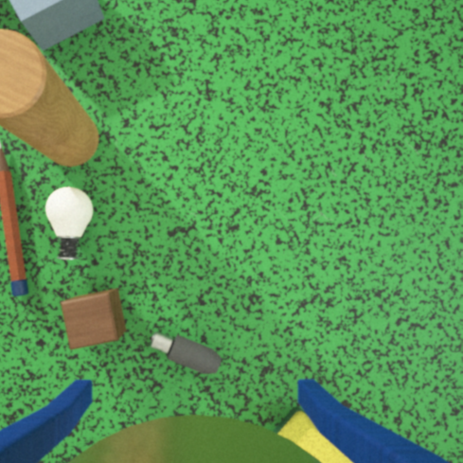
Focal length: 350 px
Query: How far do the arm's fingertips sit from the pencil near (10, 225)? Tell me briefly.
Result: The pencil near (10, 225) is 152 mm away.
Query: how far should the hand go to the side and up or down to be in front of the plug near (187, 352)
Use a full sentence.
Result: The move is 4 mm to the left and 4 mm up.
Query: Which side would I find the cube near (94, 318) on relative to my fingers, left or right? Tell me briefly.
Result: Looks like left.
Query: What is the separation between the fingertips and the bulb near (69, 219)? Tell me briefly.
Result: The gap is 119 mm.
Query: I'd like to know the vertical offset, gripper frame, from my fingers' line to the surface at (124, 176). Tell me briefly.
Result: About 114 mm up.
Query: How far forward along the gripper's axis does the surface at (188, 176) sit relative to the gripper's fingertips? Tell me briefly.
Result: Estimated 67 mm.
